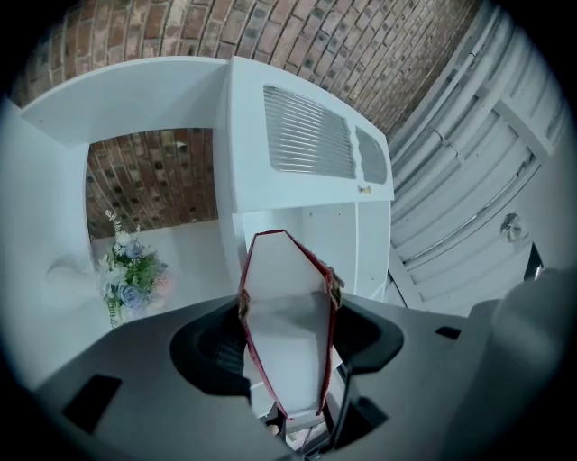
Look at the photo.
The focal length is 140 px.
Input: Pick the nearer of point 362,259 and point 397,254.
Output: Point 362,259 is closer to the camera.
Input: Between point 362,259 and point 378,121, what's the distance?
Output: ~37.3 inches
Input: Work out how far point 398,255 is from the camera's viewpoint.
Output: The depth is 54.9 inches.
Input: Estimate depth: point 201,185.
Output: Its depth is about 24.5 inches.
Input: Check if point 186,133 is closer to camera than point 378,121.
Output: Yes.
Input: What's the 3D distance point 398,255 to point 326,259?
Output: 59.7 inches or so.
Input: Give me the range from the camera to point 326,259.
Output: Around 19.0 inches.
